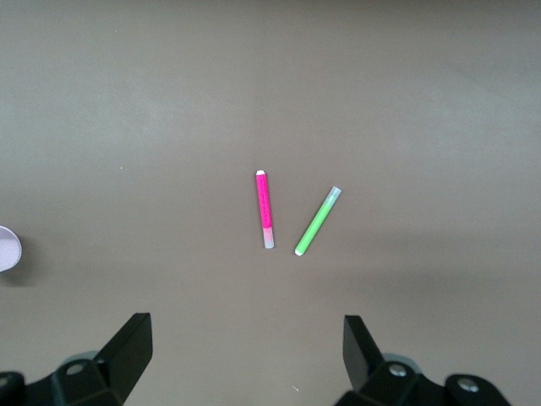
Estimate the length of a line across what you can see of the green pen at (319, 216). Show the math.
Actual span ≈ 13.4 cm
Opposite edges: (297, 255), (337, 187)
Span in the image = √((337 − 297)² + (255 − 187)²) = 79 px
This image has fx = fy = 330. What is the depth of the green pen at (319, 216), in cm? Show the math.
Distance from the camera = focal length × actual span / span in the image = 330 × 13.4 / 79 = 56.0 cm
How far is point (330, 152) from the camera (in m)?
0.547
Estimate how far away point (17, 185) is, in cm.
56.3
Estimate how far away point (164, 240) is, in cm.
57.1
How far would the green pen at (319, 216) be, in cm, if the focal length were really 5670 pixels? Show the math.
Distance from the camera = focal length × actual span / span in the image = 5670 × 13.4 / 79 = 961.7 cm
